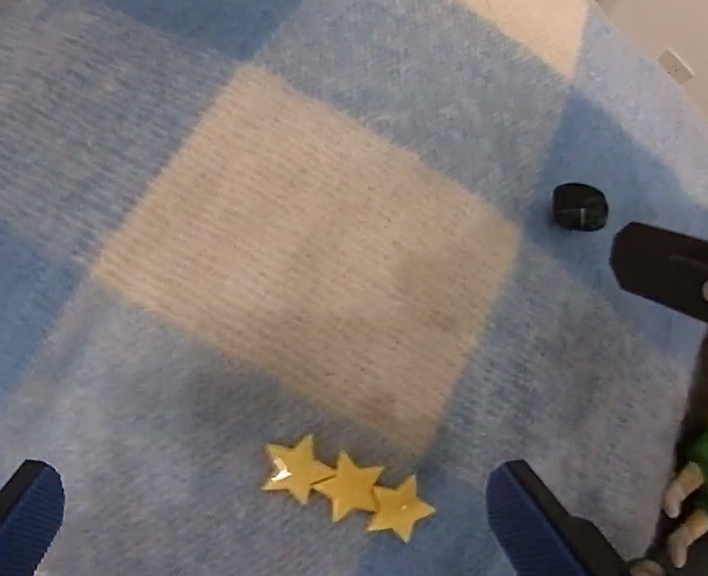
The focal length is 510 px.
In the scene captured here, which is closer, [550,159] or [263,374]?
[263,374]

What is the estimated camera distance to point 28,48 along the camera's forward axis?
0.504 ft

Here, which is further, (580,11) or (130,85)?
(580,11)

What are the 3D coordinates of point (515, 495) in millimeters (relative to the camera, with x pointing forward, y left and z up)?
(101, -37, -44)

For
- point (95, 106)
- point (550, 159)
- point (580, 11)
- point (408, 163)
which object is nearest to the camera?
point (95, 106)

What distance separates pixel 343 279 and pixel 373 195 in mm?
34

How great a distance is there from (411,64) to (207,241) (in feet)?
0.376

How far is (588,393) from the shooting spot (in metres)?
0.191

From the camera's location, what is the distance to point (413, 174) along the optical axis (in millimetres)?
187

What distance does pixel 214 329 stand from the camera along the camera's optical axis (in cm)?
15.4

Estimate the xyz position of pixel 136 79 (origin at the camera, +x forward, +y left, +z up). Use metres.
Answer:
(0.165, 0.077, 0.079)

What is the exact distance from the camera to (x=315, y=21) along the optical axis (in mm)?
191

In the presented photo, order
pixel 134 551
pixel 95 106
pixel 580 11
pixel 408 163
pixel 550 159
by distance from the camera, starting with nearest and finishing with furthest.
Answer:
pixel 134 551, pixel 95 106, pixel 408 163, pixel 550 159, pixel 580 11

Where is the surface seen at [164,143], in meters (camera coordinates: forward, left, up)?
(0.162, 0.064, 0.051)

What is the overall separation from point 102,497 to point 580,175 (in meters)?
0.230

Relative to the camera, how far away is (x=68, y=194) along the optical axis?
0.487ft

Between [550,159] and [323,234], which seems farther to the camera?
[550,159]

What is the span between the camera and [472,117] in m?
0.202

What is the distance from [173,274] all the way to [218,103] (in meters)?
0.066

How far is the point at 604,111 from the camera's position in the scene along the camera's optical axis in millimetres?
231

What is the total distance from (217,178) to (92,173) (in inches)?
1.72

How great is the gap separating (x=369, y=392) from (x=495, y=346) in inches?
2.04

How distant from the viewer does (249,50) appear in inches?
7.06
